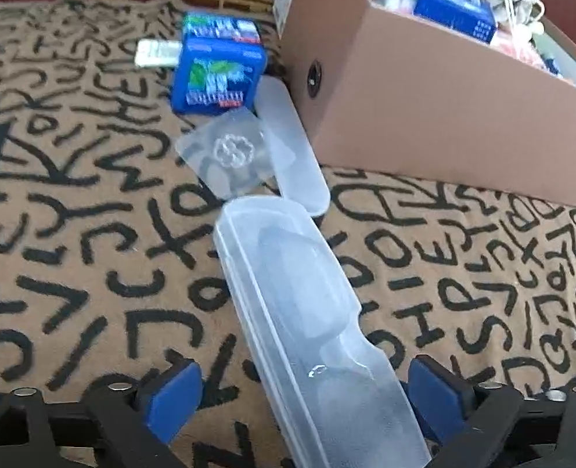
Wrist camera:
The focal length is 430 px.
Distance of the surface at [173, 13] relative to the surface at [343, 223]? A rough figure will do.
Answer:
approximately 28 cm
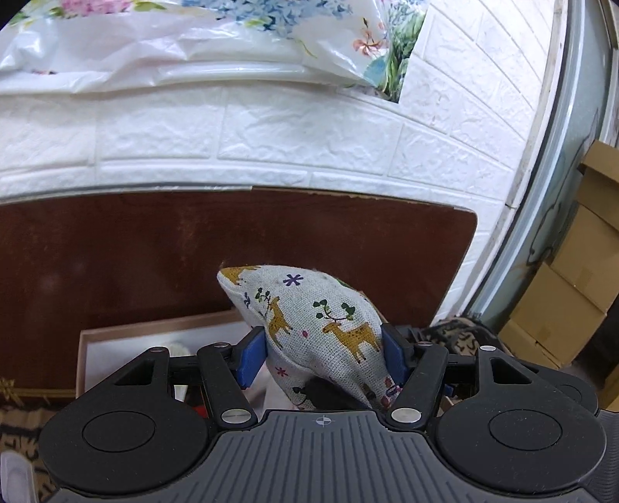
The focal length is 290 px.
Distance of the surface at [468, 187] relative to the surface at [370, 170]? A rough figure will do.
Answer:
approximately 23 cm
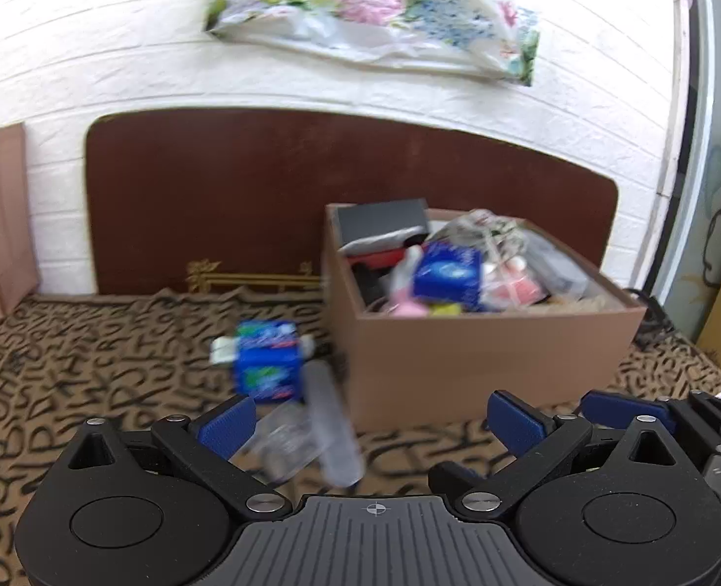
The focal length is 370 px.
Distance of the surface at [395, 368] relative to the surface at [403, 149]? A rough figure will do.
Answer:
approximately 31 cm
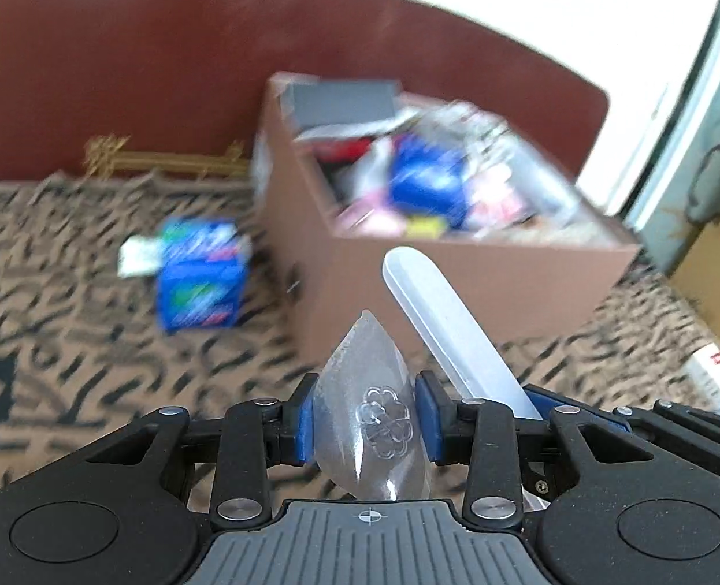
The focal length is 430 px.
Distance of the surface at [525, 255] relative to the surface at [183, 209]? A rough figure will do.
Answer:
approximately 30 cm
